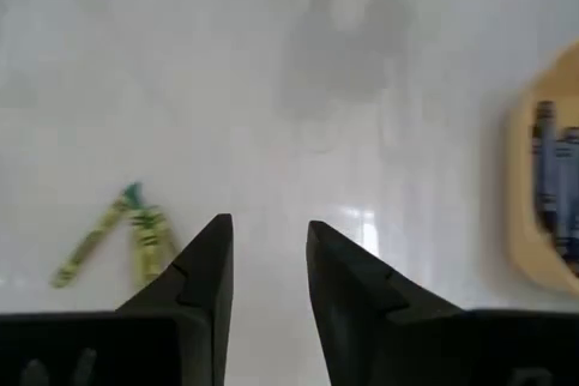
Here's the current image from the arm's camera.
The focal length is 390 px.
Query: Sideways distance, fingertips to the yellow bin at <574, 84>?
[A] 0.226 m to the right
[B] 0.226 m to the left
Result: [A]
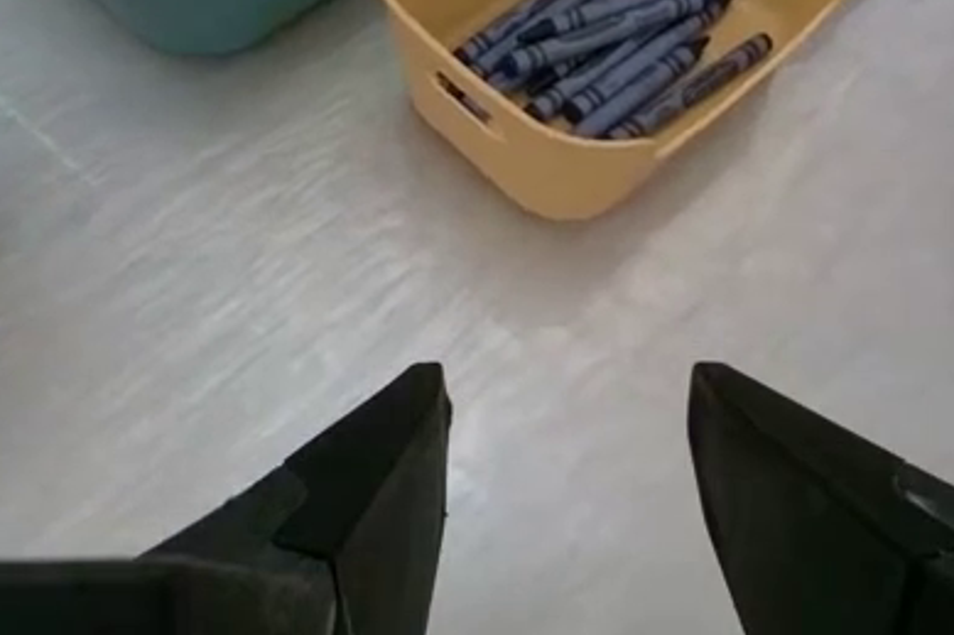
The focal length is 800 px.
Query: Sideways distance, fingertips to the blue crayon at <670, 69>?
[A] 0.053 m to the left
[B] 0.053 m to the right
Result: [B]
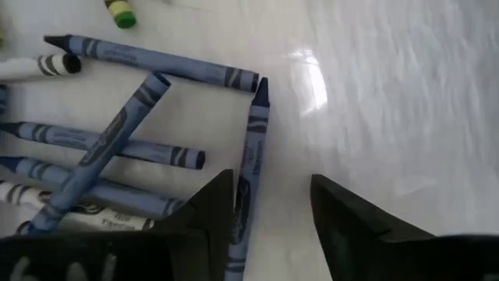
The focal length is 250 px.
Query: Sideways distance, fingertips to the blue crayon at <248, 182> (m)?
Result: 0.012 m to the left
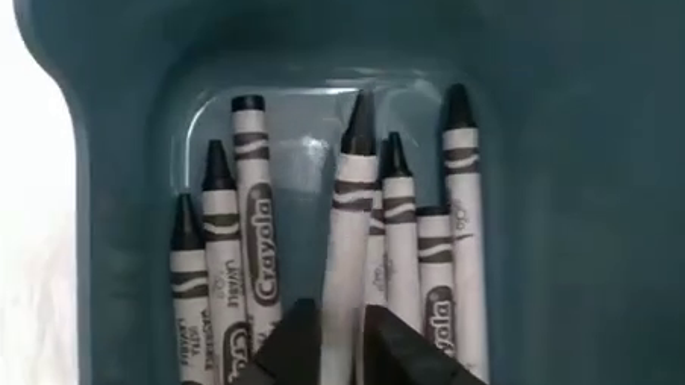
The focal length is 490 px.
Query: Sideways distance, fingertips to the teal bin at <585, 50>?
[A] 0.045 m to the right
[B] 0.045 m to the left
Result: [A]
